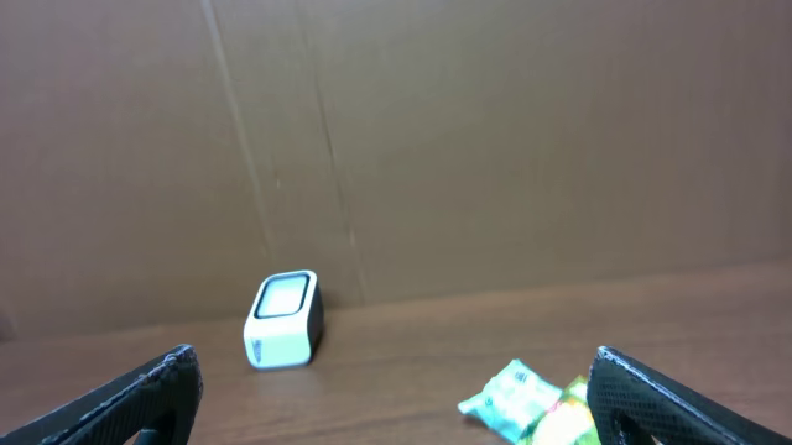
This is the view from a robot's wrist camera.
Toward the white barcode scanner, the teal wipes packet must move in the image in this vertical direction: up.
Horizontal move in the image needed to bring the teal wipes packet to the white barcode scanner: left.
